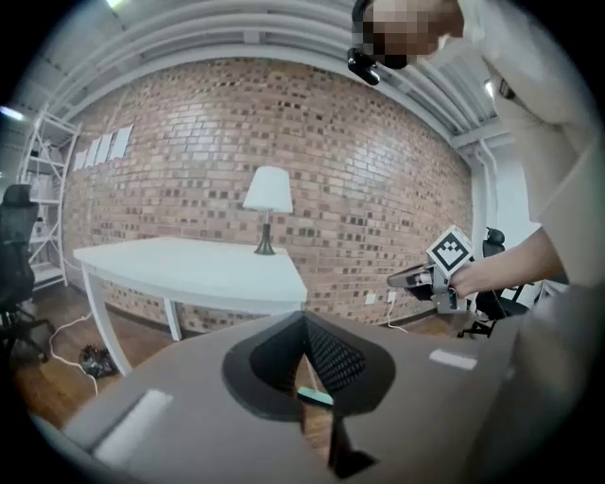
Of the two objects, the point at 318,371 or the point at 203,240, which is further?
the point at 203,240

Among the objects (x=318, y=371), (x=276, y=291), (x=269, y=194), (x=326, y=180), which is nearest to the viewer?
(x=318, y=371)

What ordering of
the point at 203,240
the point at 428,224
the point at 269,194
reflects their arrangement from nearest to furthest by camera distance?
the point at 269,194, the point at 203,240, the point at 428,224

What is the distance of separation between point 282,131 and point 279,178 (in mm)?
539

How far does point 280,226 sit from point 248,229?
0.20m

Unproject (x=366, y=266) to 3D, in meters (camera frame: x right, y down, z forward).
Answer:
(0.492, 0.198, 1.042)

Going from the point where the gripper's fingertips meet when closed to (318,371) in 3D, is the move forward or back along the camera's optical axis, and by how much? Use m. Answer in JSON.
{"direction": "back", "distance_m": 0.029}

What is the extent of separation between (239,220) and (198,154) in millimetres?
534

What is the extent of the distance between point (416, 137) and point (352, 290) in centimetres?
168.9

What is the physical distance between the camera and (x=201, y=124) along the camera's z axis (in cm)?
69.3

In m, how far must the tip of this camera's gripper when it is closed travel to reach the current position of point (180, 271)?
0.35

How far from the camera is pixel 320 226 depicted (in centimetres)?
93.4

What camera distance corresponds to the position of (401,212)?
108.0cm

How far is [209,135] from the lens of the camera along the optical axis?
2.356 ft

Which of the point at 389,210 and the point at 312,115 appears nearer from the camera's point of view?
the point at 312,115

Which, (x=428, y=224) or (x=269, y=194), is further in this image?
(x=428, y=224)

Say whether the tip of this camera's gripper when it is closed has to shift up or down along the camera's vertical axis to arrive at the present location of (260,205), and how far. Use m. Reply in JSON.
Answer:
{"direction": "up", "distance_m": 0.184}

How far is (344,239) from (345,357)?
962 millimetres

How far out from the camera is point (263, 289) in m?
0.27

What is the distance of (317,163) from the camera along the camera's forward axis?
88.7 centimetres

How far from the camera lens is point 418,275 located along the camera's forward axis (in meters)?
0.24

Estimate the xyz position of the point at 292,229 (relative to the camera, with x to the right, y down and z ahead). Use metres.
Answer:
(-0.062, -0.071, 0.896)

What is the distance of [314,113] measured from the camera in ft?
2.77

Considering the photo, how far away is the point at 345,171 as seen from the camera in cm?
93.6

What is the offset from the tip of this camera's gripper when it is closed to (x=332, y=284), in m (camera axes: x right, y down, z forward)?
(0.206, 0.260, 0.881)

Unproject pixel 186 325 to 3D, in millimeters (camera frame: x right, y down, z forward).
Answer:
(-844, 623, 782)

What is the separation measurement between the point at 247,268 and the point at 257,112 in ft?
3.41
